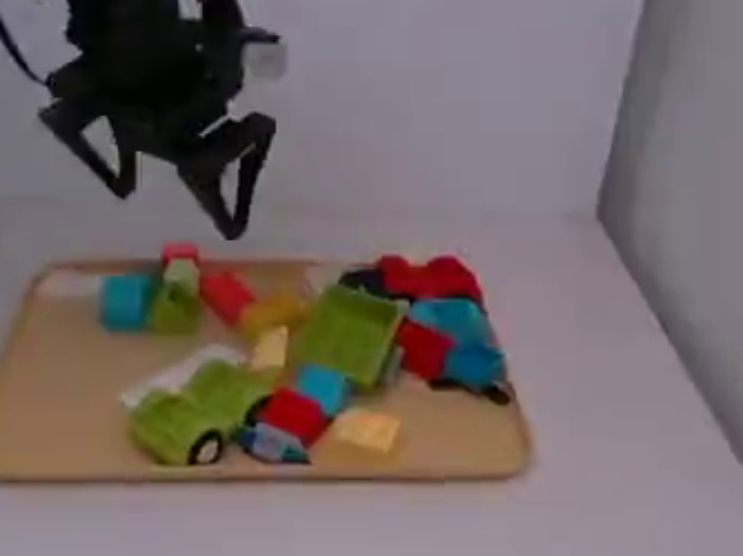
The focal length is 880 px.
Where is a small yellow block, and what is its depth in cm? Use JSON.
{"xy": [370, 430], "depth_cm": 58.4}
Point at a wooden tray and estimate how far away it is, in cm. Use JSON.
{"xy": [50, 414], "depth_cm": 59.9}
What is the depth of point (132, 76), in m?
0.472
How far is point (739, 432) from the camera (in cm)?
66.2
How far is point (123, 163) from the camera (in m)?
0.574
